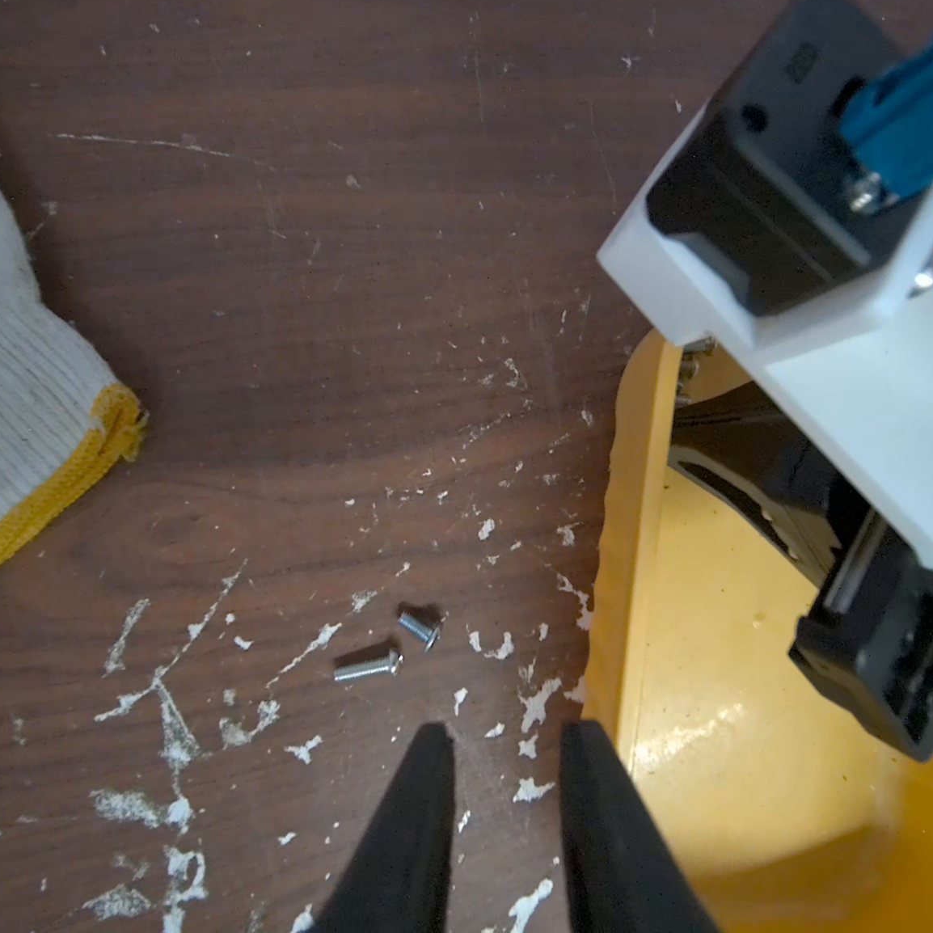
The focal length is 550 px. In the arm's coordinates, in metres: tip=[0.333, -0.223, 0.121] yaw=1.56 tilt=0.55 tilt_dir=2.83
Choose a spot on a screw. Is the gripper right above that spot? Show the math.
Screw: at (383, 664)
Where the gripper would land: (446, 602)
Offset right in the image ≈ -0.022 m
Offset up in the image ≈ -0.018 m
Image right, in the arm's axes = (cos(yaw), sin(yaw)) = (cos(1.56), sin(1.56)) = (0.011, 1.000)
Image up, in the arm's axes = (-sin(yaw), cos(yaw)) = (-1.000, 0.011)
Move = offset right × image right + offset up × image up = -0.022 × (0.011, 1.000) + (-0.018) × (-1.000, 0.011) = (0.018, -0.022) m
Goal = tip + move = (0.333, -0.223) + (0.018, -0.022) = (0.351, -0.245) m
Length of the move = √(0.018² + (-0.022)²) = 0.028 m
Lined up (within 0.02 m)? 0.028 ≥ 0.02, so no
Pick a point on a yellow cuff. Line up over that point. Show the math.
Yellow cuff: at (113, 439)
Where the gripper would land: (446, 602)
Offset right in the image ≈ -0.109 m
Offset up in the image ≈ 0.056 m
Image right, in the arm's axes = (cos(yaw), sin(yaw)) = (cos(1.56), sin(1.56)) = (0.011, 1.000)
Image up, in the arm's axes = (-sin(yaw), cos(yaw)) = (-1.000, 0.011)
Move = offset right × image right + offset up × image up = -0.109 × (0.011, 1.000) + 0.056 × (-1.000, 0.011) = (-0.057, -0.108) m
Goal = tip + move = (0.333, -0.223) + (-0.057, -0.108) = (0.276, -0.331) m
Length of the move = √((-0.057)² + (-0.108)²) = 0.122 m
Lined up before the move (within 0.02 m)? 0.122 ≥ 0.02, so no
